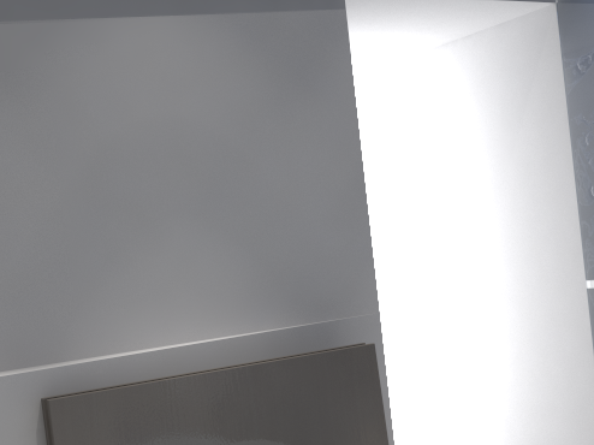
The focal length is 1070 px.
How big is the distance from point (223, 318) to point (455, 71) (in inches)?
75.6

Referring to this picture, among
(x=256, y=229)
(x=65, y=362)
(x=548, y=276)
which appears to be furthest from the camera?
(x=548, y=276)

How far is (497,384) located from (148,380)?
2061mm

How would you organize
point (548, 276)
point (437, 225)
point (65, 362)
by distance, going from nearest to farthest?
1. point (65, 362)
2. point (548, 276)
3. point (437, 225)

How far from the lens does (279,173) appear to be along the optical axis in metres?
3.54

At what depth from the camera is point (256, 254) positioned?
11.4 ft

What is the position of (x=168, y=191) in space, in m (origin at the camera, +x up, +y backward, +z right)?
(0.09, -3.37, -0.39)

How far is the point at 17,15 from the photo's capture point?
3202mm

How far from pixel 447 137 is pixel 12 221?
2310mm

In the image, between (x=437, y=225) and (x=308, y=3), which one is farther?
(x=437, y=225)

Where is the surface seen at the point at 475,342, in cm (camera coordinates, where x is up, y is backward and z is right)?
(-55, -481, 81)

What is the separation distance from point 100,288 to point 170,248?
9.7 inches

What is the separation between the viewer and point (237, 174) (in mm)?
3474

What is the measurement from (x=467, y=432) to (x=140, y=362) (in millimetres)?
2225

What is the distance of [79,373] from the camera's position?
308cm

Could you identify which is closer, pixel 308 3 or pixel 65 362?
pixel 65 362

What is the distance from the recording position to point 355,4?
3.85 metres

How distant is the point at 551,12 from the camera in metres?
4.17

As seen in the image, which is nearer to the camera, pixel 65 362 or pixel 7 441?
pixel 7 441

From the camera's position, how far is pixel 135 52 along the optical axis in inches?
132

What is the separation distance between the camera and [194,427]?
3.11 meters

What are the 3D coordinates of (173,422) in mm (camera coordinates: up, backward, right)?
(-572, -3082, -349)

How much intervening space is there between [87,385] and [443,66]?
2.47m
